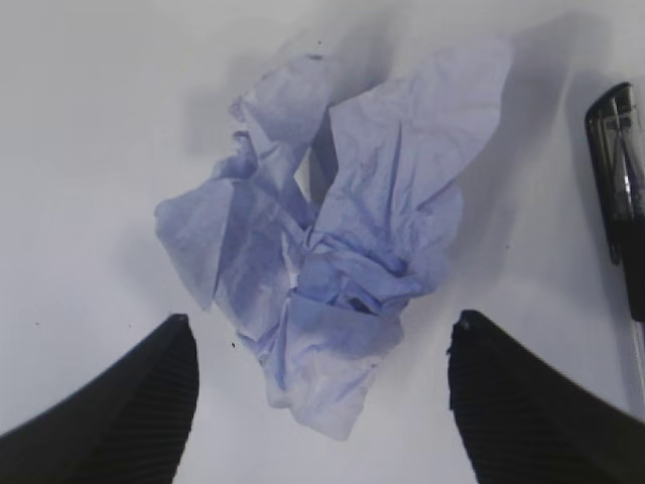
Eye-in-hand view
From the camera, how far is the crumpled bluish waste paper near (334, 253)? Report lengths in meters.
Roughly 0.135 meters from the viewpoint.
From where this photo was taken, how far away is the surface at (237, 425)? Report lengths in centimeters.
21.0 centimeters from the camera.
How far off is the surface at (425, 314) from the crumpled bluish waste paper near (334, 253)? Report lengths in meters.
My estimate is 0.056 meters.
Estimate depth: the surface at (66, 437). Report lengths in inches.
About 2.8 inches.
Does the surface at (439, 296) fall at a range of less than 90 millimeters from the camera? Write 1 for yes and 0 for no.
0
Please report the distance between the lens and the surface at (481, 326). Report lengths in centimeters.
That's 10.6 centimeters.
